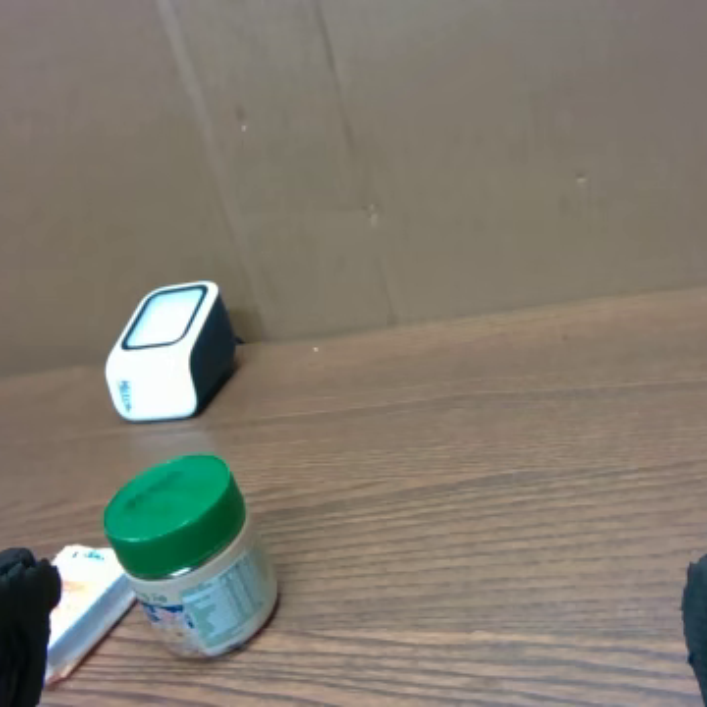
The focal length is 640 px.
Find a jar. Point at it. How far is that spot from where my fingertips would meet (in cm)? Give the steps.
Where the fingertips would meet: pixel (379, 584), depth: about 9.5 cm
Jar: pixel (179, 529), depth: about 29.1 cm
Forward = object depth - fingertip depth = 29.1 - 9.5 = 19.6 cm
Right of the fingertips: about -9.2 cm
Down from the fingertips: about 4.7 cm
Total distance = sqrt(forward^2 + right^2 + down^2) = sqrt(19.6^2 + (-9.2)^2 + 4.7^2) = 22.2 cm
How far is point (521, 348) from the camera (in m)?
0.547
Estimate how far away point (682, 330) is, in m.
0.511
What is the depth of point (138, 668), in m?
0.331
